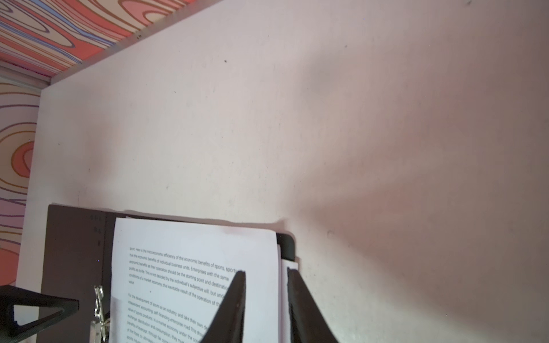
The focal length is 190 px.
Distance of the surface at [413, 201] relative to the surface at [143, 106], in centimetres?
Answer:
27.3 centimeters
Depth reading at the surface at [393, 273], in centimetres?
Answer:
10.2 centimeters
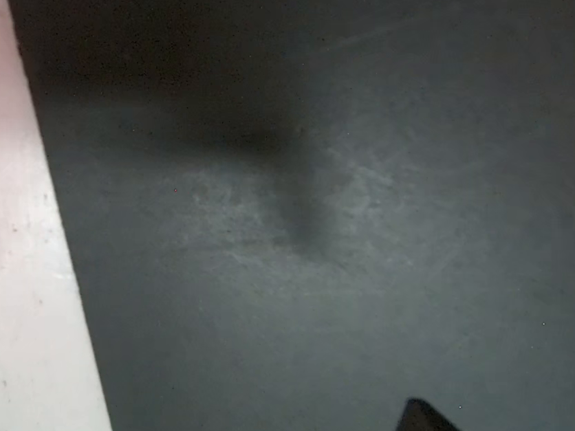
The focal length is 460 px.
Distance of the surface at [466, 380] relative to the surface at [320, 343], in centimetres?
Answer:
4.7 centimeters
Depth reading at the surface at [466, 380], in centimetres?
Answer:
15.7 centimeters
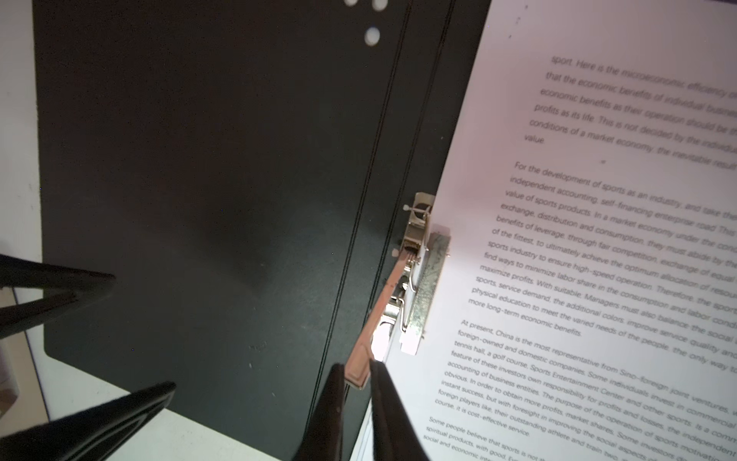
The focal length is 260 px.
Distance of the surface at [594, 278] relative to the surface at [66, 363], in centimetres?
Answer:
39.3 centimeters
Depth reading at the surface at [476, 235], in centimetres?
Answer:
13.9 centimeters
